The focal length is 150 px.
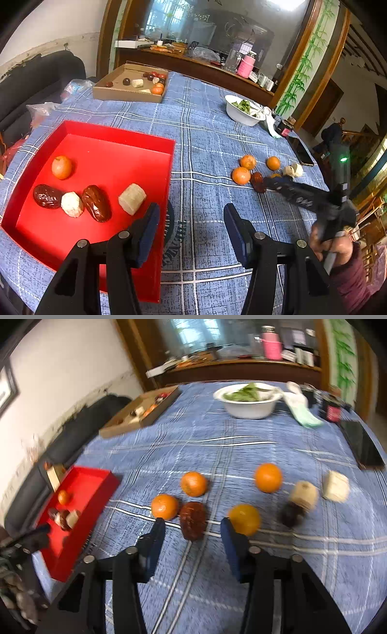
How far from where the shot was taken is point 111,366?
101.2 cm

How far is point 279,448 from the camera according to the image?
19.2cm

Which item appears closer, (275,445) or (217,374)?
(275,445)

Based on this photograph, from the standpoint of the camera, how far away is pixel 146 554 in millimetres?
73

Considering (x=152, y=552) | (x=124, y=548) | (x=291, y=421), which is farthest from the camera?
(x=291, y=421)

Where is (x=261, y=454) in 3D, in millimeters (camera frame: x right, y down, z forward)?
(103, -42, 204)

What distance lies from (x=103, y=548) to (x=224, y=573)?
16.8 cm

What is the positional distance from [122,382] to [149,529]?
1.64 meters

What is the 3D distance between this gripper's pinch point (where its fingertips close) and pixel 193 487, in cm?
5.2

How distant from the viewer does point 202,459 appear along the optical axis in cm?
23.1

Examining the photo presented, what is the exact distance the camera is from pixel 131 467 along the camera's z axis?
0.28 meters

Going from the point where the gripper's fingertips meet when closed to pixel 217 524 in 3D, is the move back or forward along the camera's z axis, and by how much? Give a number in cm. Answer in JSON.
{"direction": "forward", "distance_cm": 2.8}

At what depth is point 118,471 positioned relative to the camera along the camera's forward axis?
282 mm

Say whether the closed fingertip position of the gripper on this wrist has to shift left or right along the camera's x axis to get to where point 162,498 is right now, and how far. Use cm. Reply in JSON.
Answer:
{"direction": "left", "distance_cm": 3.7}

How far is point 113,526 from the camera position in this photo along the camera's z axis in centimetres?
19.3

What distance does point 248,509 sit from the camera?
0.13m

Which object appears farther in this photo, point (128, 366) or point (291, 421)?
point (128, 366)

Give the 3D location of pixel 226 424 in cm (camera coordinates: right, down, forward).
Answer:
(6.7, -11.5, 27.7)

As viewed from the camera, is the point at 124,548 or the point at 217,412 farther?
the point at 217,412

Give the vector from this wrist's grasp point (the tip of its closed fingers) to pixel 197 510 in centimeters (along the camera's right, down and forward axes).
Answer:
(0.4, -0.7, 2.6)

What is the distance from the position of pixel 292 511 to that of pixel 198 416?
0.970 ft

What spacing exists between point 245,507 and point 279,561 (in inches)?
2.89

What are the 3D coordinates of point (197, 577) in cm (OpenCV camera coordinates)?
(0.5, 9.5, 12.5)

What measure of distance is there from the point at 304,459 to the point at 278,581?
161 millimetres

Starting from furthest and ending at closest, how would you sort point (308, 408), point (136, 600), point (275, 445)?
point (308, 408) → point (275, 445) → point (136, 600)

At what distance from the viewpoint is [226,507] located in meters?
0.17

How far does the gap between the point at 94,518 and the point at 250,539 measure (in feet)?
0.78
